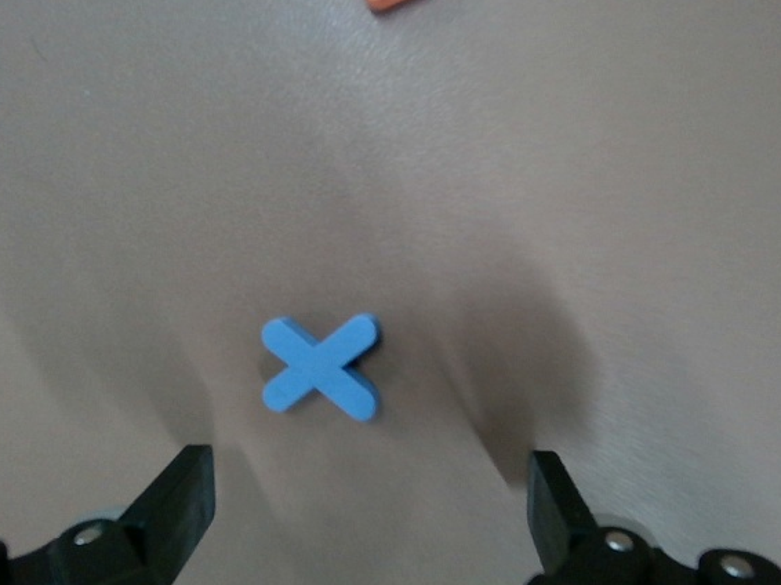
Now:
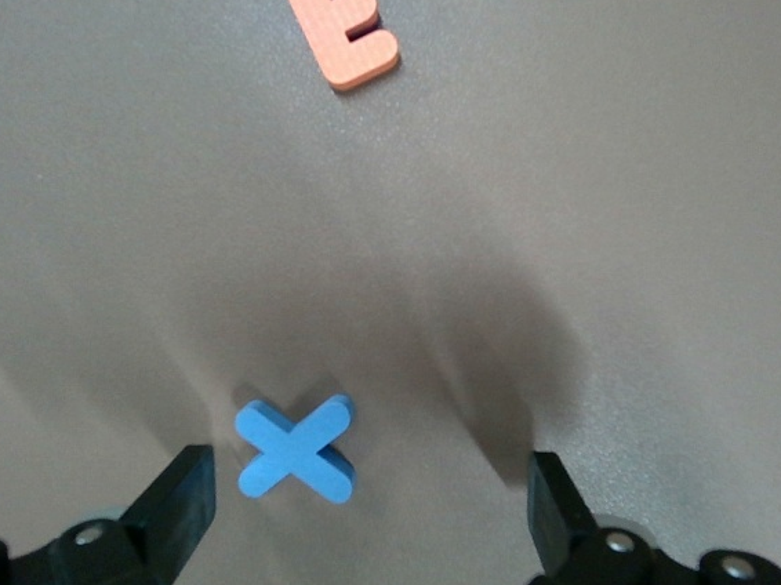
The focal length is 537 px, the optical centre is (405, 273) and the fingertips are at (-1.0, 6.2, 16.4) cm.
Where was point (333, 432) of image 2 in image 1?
[358, 346]
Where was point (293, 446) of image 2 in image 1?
[317, 359]
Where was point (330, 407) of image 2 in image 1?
[357, 323]
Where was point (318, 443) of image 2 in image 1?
[342, 357]
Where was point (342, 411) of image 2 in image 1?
[369, 327]
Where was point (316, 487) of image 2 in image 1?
[339, 403]
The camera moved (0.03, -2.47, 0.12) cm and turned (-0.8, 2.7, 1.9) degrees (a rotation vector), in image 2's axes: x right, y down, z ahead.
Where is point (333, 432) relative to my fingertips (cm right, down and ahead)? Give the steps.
Same point in image 1: (358, 346)
Lens distortion: small
Without the rotation = (358, 346) rotated by (0.8, -2.7, -1.9) degrees = (335, 341)
Disparity in y = 341 - 432 = -91 px
Pixels from centre = 341 - 273 = 68 px
Depth = (focal length * move down - pixels from centre * move ahead) / disparity = (537 * (-2.47) - 68 * 0.12) / (-91) = (-1326.39 - 8.16) / (-91) = -1334.55 / (-91) = 14.7 cm
Right of the camera = (x - centre x) * depth / focal length = (333 - 405) * 14.7 / 537 = -2.0 cm
Down from the camera = (y - centre y) * depth / focal length = (432 - 273) * 14.7 / 537 = 4.4 cm
From the fingertips = (right, down, depth) - fingertips = (-2.0, 4.4, 14.7) - (-1.0, 6.2, 16.4) = (-1.0, -1.8, -1.7) cm
Is that point where the fingertips would close? no
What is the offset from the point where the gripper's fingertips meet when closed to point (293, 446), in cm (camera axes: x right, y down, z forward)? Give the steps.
Same point in image 1: (317, 359)
Lens distortion: small
Without the rotation = (317, 359) rotated by (0.8, -2.7, -1.9) degrees = (294, 355)
Disparity in y = 355 - 446 = -91 px
Pixels from centre = 355 - 273 = 82 px
Depth = (focal length * move down - pixels from centre * move ahead) / disparity = (537 * (-2.47) - 82 * 0.12) / (-91) = (-1326.39 - 9.84) / (-91) = -1336.23 / (-91) = 14.7 cm
Right of the camera = (x - centre x) * depth / focal length = (293 - 405) * 14.7 / 537 = -3.1 cm
Down from the camera = (y - centre y) * depth / focal length = (446 - 273) * 14.7 / 537 = 4.7 cm
From the fingertips = (right, down, depth) - fingertips = (-3.1, 4.7, 14.7) - (-1.0, 6.2, 16.4) = (-2.1, -1.5, -1.7) cm
Is that point where the fingertips would close? maybe
